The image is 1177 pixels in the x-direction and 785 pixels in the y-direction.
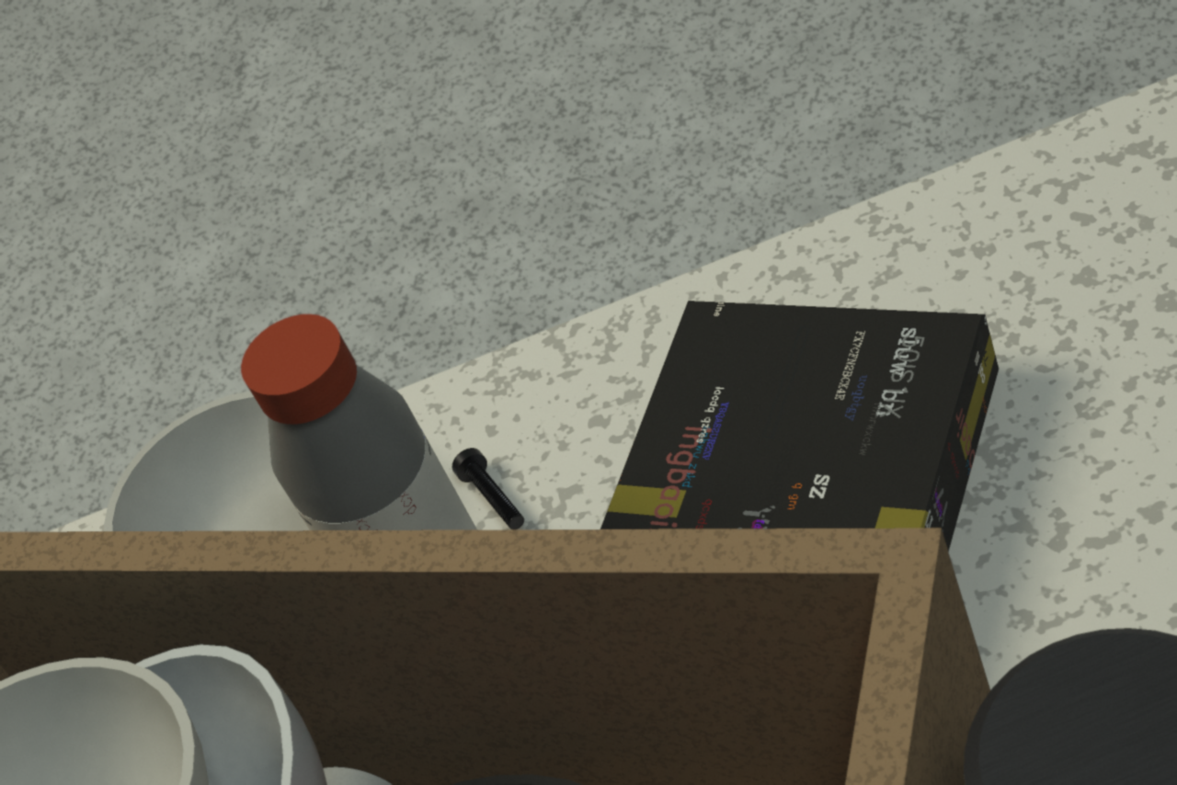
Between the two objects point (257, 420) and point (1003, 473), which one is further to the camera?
point (257, 420)

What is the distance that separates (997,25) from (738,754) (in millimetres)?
1479

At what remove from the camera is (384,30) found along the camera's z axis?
7.409 ft

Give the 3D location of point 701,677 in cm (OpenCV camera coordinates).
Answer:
(2.9, 7.4, 58.5)

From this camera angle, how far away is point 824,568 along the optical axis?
537mm

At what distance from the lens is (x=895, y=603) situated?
524 mm

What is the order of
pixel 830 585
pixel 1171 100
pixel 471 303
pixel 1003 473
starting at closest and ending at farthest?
1. pixel 830 585
2. pixel 1003 473
3. pixel 1171 100
4. pixel 471 303

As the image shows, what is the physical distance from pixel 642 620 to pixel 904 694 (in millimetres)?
85

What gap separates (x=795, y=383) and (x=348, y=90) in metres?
1.57

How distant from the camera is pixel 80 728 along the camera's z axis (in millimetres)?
610

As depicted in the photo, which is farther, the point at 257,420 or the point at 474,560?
the point at 257,420

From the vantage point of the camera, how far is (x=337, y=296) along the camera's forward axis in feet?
6.63

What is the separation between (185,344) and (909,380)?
1429mm

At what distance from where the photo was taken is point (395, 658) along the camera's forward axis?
61.1cm

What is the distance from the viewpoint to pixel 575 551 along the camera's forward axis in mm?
563

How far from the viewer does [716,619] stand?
0.56 meters

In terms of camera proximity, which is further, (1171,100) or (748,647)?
(1171,100)

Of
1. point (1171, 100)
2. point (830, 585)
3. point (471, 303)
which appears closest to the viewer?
point (830, 585)

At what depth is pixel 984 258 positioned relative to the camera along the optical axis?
2.462 ft

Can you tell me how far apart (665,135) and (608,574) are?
4.924 ft

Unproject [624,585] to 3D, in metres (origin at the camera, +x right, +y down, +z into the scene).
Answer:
(0.009, 0.048, 0.558)

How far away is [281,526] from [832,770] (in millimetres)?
235

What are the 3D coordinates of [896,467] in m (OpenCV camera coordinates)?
(0.091, 0.022, 0.669)
